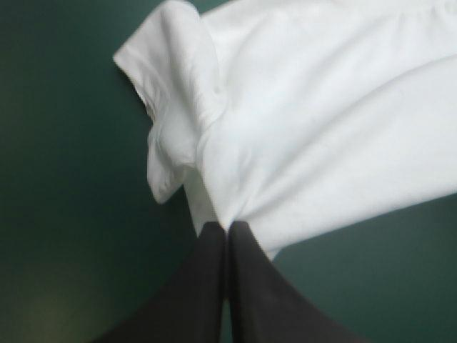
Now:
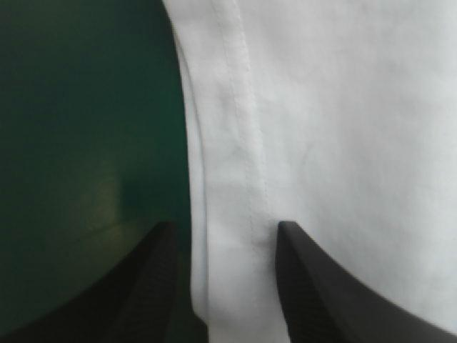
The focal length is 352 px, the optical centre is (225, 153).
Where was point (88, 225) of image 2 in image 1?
[92, 256]
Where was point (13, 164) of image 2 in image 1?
[59, 229]
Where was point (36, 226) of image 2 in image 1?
[66, 259]
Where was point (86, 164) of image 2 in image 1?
[94, 227]
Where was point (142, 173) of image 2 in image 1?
[120, 230]
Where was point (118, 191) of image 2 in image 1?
[108, 239]
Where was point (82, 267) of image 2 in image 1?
[87, 278]
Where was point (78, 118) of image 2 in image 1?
[92, 206]
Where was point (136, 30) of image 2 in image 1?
[121, 169]
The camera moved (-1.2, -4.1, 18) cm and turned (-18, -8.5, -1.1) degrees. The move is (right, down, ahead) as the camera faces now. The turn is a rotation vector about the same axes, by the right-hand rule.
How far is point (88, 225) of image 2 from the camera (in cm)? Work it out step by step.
In image 1: (92, 256)
Lens distortion: small
With the camera's turn undone = (92, 256) rotated by (18, 8.5, 1.1) degrees = (152, 139)
Shift in y = 139 - 225 = -86 px
Pixels from centre = 139 - 153 = -14 px
Depth = (focal length * move down - pixels from centre * move ahead) / shift = (352 * (-4.1) - (-14) * 18) / (-86) = (-1443.2 - (-252)) / (-86) = -1191.2 / (-86) = 13.9 cm
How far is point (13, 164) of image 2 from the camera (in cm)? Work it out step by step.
In image 1: (59, 229)
Lens distortion: small
With the camera's turn undone = (59, 229) rotated by (18, 8.5, 1.1) degrees = (121, 113)
Shift in x = 121 - 13 = 108 px
Pixels from centre = 121 - 225 = -104 px
Depth = (focal length * move right - pixels from centre * move ahead) / shift = (352 * (-1.2) - (-104) * 18) / 108 = (-422.4 - (-1872)) / 108 = 1449.6 / 108 = 13.4 cm
